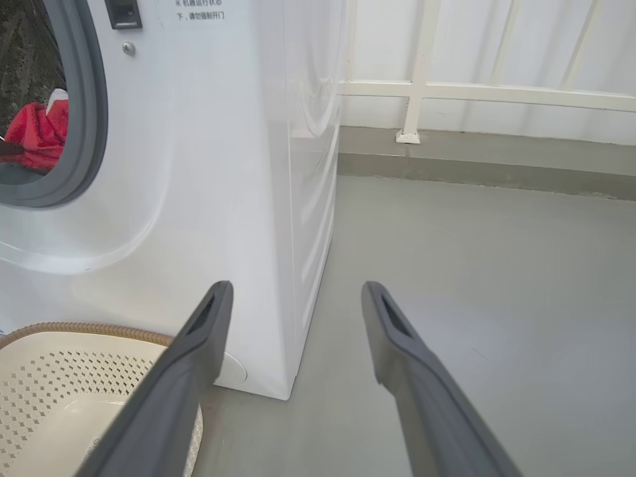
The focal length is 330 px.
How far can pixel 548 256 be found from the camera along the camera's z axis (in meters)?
0.761

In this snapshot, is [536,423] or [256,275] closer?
[256,275]

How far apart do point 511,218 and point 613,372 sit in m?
0.445

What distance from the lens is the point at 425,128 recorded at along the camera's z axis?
3.906ft

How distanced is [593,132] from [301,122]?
122.2cm

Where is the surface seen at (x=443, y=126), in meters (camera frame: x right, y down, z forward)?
(0.423, -0.379, 1.178)

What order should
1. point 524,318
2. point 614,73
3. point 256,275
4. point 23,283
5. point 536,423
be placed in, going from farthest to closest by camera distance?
1. point 614,73
2. point 524,318
3. point 536,423
4. point 23,283
5. point 256,275

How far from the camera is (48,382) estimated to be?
415mm

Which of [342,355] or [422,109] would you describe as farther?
[422,109]

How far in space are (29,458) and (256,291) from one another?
0.421 meters

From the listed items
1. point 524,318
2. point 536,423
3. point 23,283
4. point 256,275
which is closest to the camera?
point 256,275

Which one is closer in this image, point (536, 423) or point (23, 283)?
point (23, 283)

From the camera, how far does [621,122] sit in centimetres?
108.1

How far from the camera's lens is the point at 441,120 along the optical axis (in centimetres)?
116.7

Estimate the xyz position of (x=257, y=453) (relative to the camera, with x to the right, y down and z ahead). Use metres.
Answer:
(-0.081, 0.289, 0.406)

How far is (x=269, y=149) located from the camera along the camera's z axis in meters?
0.230

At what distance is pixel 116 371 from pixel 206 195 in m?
0.348

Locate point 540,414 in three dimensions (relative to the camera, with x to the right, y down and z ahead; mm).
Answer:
(320, 253, 468)

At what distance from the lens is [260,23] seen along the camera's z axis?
0.188 meters

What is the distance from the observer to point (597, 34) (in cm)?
93.1

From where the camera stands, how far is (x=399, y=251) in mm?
768

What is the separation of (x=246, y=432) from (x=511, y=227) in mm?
775

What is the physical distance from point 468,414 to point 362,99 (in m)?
1.183
